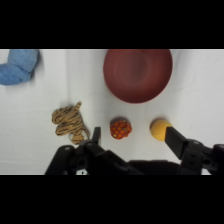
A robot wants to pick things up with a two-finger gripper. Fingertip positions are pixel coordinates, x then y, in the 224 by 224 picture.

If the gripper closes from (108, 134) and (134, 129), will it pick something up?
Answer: Yes

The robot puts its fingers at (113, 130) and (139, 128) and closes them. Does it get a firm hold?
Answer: No

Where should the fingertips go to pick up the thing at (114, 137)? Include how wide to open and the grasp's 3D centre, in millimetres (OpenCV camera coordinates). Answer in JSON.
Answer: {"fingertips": [[108, 129], [133, 127]], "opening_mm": 82, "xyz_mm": [28, 50, 398]}

